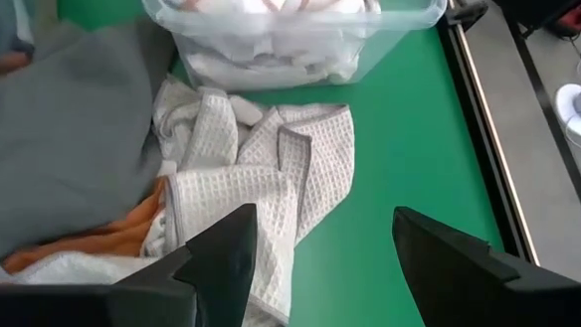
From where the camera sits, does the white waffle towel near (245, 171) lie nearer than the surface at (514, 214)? Yes
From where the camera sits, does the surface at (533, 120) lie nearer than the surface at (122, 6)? No
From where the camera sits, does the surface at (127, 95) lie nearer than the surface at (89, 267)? No
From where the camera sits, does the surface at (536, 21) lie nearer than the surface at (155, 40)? No
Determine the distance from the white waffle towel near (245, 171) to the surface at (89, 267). Approx. 5.8 inches
